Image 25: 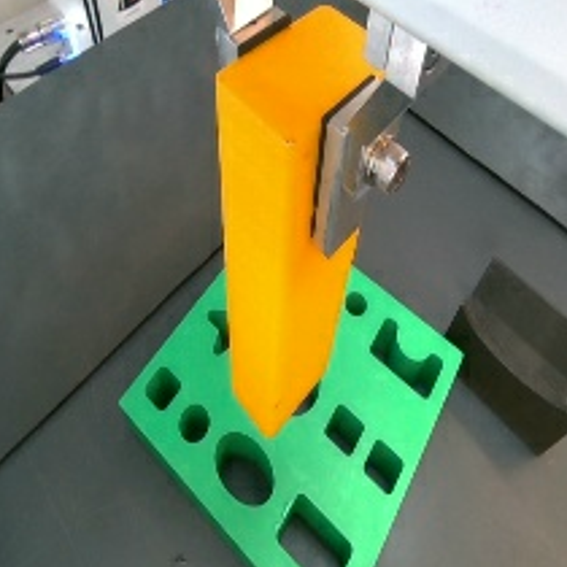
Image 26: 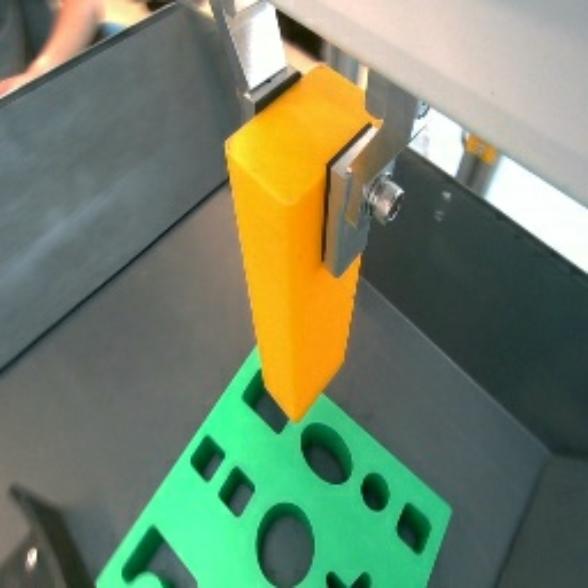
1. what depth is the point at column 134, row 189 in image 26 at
51.8 cm.
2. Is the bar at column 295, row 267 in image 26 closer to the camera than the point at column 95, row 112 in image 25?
Yes.
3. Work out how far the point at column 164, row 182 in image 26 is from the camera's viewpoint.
53.9 cm.
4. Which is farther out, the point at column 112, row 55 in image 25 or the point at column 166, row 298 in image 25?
The point at column 166, row 298 in image 25.
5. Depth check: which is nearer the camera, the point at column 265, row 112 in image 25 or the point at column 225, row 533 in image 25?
The point at column 265, row 112 in image 25.
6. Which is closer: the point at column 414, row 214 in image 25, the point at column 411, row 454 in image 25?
The point at column 411, row 454 in image 25.
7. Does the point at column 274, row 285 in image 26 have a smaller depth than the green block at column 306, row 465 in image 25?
Yes.
